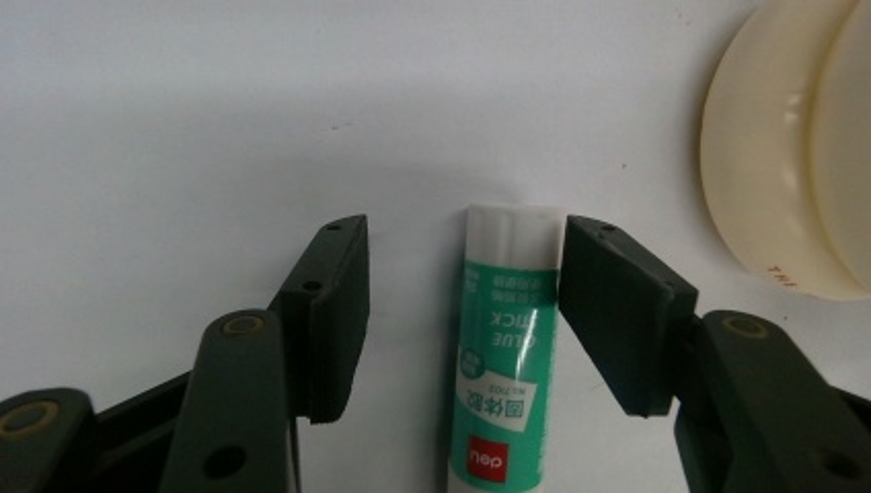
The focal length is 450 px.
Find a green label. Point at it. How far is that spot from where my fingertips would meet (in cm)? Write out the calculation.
Where the fingertips would meet: pixel (475, 254), depth ≈ 11.2 cm
Green label: pixel (510, 296), depth ≈ 10.5 cm
Forward = object depth - fingertip depth = 10.5 - 11.2 = -0.7 cm
Right of the fingertips ≈ 0.8 cm
Down from the fingertips ≈ 1.0 cm
Straight-line distance = sqrt(forward^2 + right^2 + down^2) = sqrt((-0.7)^2 + 0.8^2 + 1.0^2) = 1.5 cm
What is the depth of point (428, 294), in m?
0.12
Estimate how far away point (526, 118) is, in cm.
12.5
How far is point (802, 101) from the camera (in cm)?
10.8
